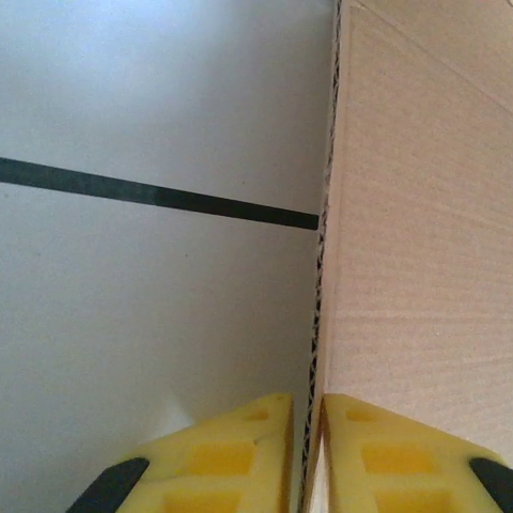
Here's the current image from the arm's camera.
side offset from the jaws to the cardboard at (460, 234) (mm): right: 54
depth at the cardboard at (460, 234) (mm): 146
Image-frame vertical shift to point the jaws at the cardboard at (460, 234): up
